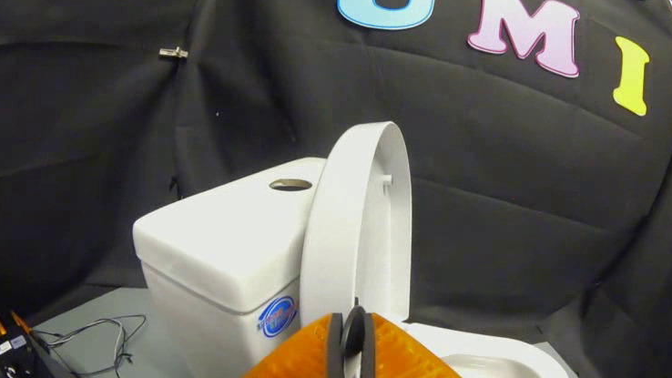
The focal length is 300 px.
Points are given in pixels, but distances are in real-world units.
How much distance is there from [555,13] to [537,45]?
18.7cm

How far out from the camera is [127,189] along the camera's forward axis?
0.787 meters

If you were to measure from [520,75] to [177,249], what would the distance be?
2.781 feet

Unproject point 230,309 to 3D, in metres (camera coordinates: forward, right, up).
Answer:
(0.150, -0.061, -0.077)

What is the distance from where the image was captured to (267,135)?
854mm

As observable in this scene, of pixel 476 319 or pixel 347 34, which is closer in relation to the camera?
pixel 347 34

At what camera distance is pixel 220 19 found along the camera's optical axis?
0.762 meters

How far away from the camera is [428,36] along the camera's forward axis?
26.34 inches

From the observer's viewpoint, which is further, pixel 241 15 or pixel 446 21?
pixel 241 15

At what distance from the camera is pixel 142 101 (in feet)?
2.354

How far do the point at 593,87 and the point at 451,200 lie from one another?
1.990ft

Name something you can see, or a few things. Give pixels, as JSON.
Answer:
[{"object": "small dark box", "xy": [10, 352]}, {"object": "toilet lid", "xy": [356, 225]}]

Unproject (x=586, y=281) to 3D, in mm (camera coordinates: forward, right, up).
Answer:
(756, 918, -384)

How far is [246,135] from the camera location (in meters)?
0.868

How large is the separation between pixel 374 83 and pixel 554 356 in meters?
1.214

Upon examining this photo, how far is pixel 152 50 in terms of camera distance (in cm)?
66.8

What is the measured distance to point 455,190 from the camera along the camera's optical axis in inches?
30.18

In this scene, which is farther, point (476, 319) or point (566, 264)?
point (476, 319)
